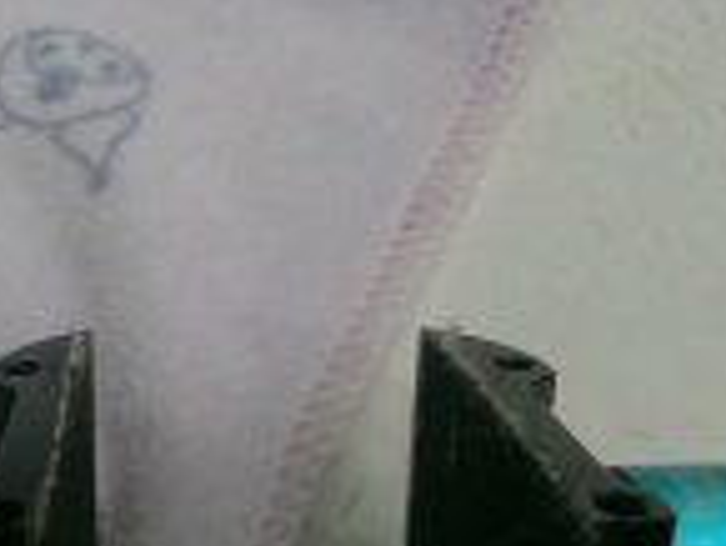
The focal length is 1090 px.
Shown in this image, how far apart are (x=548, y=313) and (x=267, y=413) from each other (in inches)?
1.68

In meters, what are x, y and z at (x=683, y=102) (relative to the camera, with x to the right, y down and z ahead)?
(0.040, -0.022, 0.156)

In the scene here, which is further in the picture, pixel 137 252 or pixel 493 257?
pixel 493 257

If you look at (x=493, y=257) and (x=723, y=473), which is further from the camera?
(x=493, y=257)

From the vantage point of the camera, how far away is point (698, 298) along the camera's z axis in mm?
137

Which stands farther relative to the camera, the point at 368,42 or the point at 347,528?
the point at 368,42

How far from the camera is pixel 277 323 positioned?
0.113m

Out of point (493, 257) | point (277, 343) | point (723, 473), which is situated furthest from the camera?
point (493, 257)

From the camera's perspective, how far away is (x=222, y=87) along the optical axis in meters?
0.145

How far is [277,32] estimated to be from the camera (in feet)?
0.502

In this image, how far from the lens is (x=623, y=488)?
0.074 m

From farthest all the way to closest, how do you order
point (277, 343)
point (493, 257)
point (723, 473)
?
point (493, 257)
point (277, 343)
point (723, 473)

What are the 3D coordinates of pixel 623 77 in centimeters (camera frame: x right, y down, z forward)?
(3.3, -2.5, 15.8)

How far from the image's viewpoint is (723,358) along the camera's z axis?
0.132 meters

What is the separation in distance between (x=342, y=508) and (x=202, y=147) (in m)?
0.056

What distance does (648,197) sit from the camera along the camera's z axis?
0.145 meters

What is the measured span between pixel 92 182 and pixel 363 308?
0.033 m

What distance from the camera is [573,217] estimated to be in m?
0.142

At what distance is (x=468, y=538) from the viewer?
0.284ft

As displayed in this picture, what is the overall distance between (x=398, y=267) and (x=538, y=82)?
1.50 inches

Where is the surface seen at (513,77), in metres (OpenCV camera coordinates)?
(0.019, -0.026, 0.155)

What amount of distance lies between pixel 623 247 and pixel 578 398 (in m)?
0.023
